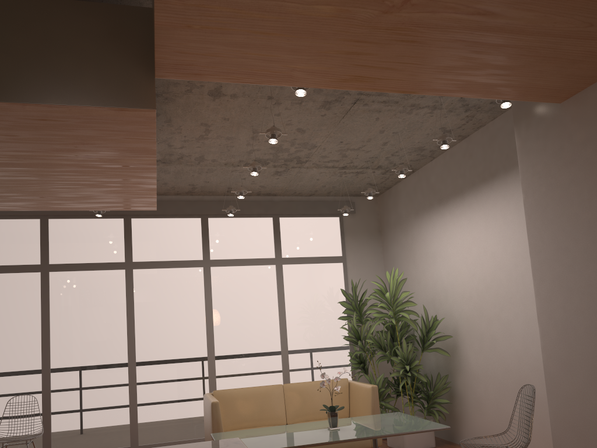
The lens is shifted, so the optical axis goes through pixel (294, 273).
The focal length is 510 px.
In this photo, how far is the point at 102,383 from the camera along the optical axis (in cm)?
654

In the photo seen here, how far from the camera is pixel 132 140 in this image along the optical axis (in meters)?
3.09

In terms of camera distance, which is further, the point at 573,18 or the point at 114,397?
the point at 114,397

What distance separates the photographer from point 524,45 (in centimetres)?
264

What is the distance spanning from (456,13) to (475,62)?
52 cm

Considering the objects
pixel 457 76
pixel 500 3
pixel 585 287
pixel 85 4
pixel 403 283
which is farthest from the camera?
pixel 403 283

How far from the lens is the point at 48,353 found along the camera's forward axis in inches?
253

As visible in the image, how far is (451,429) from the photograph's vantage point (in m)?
6.12

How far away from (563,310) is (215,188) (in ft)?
15.4

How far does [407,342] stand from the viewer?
6444 millimetres

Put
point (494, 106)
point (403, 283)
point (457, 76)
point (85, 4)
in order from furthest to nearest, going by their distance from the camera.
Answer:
point (403, 283)
point (494, 106)
point (457, 76)
point (85, 4)

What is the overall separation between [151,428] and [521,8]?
6069 mm

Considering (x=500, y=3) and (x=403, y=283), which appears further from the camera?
(x=403, y=283)

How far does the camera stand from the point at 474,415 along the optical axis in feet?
18.6

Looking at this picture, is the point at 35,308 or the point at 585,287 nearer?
the point at 585,287

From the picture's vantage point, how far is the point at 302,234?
7.49 meters

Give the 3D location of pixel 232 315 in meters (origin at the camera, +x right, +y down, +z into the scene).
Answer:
(-0.85, 0.57, 7.08)

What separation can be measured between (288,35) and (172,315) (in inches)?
198

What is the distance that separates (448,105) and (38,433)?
5943 mm

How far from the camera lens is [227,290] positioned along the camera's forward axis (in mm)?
7103

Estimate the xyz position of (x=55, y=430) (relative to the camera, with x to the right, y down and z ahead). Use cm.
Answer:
(-295, 192, 634)

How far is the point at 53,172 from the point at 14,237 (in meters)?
3.49

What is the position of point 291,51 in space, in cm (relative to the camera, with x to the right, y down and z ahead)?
(-1, -110, 255)
